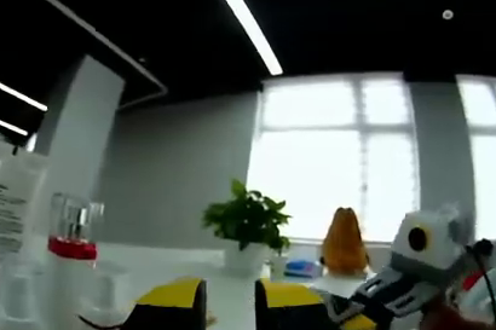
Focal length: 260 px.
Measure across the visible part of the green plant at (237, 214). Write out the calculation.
True size ≈ 30.5 cm
Edges: (213, 203), (279, 233)
Apparent size = √((279 − 213)² + (233 − 203)²) = 72 px
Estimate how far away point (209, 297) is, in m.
0.521
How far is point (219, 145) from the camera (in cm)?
295.4
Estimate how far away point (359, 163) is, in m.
2.246
